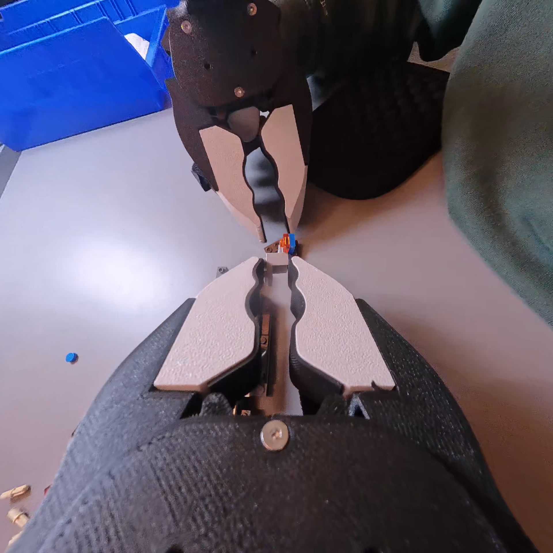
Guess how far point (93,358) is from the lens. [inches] About 7.9 inches.
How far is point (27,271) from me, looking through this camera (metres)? About 0.260 metres.
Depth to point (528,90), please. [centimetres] About 14.3 centimetres.
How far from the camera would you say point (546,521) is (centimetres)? About 11.6 centimetres.
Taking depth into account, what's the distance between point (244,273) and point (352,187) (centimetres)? About 15.3 centimetres.
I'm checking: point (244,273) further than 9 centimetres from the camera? Yes.
